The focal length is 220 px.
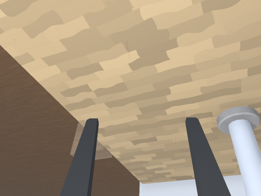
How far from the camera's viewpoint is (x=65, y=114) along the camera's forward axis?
2118 millimetres

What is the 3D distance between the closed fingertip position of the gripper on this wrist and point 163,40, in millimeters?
253

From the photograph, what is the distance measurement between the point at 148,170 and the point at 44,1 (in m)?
0.629

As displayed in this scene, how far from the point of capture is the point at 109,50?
1.260 feet

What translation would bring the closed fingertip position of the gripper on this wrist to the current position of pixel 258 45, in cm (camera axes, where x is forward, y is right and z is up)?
(22.1, 20.6, 10.1)

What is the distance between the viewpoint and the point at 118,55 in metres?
0.393

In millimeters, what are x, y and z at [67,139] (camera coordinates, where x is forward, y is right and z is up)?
(2493, -730, -481)

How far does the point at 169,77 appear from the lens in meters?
0.426

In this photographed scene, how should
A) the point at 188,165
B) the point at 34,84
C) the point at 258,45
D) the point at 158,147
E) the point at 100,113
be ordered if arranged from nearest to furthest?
1. the point at 258,45
2. the point at 100,113
3. the point at 158,147
4. the point at 188,165
5. the point at 34,84

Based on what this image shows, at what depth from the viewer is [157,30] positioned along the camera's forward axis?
0.350 meters

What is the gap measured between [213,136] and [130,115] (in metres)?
0.235

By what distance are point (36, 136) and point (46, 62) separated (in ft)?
7.545

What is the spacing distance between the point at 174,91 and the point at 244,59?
14.2 cm

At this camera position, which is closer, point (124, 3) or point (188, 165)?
point (124, 3)

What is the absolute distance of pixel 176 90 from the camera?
45.3 cm

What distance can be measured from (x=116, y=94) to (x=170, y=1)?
0.225 metres

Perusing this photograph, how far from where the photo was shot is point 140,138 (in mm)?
606

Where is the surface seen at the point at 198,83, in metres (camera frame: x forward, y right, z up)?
(0.434, 0.136, 0.028)

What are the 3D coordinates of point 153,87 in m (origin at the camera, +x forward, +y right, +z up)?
(0.451, 0.048, 0.021)

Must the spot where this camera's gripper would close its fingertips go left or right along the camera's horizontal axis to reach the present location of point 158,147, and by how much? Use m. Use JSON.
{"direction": "right", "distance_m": 0.076}

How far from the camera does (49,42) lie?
38.0cm

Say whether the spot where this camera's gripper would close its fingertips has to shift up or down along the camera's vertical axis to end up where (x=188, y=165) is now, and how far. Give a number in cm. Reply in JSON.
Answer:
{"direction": "down", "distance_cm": 20.8}

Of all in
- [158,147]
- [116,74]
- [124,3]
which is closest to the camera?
[124,3]

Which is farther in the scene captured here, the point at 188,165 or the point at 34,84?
the point at 34,84

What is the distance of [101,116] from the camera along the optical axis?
0.538m

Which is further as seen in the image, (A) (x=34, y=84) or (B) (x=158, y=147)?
(A) (x=34, y=84)
